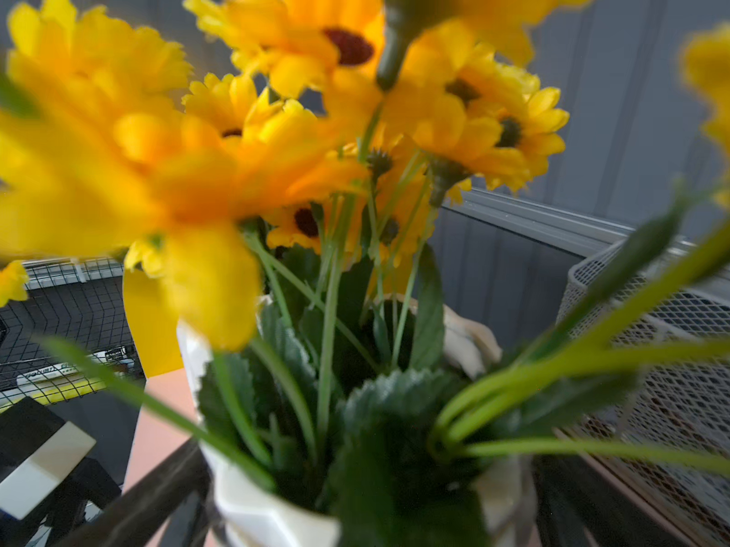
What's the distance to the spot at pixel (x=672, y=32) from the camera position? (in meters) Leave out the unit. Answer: 0.233
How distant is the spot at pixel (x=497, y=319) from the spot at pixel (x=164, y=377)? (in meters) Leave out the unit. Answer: 0.395
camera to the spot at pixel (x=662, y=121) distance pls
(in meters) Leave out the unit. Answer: 0.247
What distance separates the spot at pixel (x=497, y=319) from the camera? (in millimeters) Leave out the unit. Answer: 434
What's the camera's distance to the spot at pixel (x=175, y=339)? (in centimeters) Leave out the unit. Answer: 19.3
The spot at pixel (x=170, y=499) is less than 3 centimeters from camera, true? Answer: no
